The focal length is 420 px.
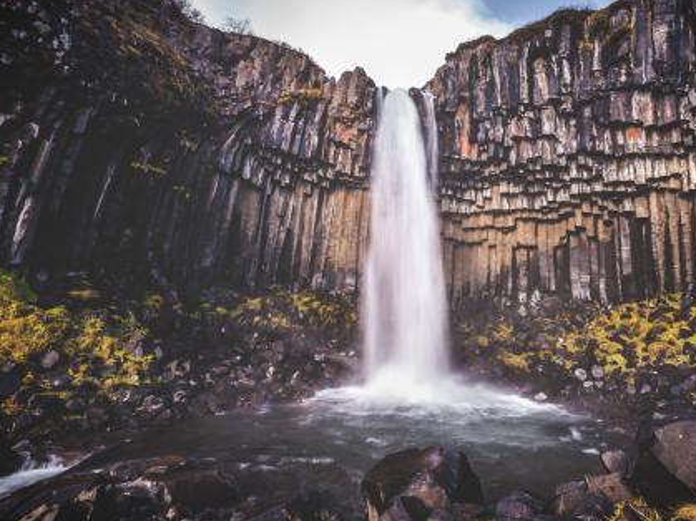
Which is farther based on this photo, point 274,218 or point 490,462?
point 274,218

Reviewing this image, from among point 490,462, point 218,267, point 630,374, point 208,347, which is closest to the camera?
point 490,462

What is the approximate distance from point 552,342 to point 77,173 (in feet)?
63.5

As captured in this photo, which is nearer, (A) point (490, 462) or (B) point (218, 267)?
(A) point (490, 462)

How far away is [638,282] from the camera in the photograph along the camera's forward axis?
1678cm

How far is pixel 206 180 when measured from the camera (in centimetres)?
1919

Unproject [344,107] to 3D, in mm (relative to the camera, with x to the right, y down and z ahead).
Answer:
(-79, -7793, 21069)

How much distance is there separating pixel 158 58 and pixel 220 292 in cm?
1009

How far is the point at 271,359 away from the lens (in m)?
16.6

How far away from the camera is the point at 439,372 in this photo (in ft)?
62.7

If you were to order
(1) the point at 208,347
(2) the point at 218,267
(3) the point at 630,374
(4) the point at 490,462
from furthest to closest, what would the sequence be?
1. (2) the point at 218,267
2. (1) the point at 208,347
3. (3) the point at 630,374
4. (4) the point at 490,462

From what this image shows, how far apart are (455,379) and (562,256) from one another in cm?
788

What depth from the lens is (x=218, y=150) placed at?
19406mm

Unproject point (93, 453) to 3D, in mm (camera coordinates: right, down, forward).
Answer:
(-5754, 4429, 10315)

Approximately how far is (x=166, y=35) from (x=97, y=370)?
1521 centimetres

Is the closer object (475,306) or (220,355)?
(220,355)

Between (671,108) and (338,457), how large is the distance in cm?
1800

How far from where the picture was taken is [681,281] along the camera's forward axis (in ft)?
50.8

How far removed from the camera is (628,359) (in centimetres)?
1403

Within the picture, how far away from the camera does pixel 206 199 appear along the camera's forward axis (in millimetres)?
19123

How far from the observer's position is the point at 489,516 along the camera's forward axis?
6278 mm

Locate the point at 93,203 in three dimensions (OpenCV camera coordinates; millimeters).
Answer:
(-9074, -2096, 16117)

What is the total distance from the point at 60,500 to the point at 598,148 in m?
20.2
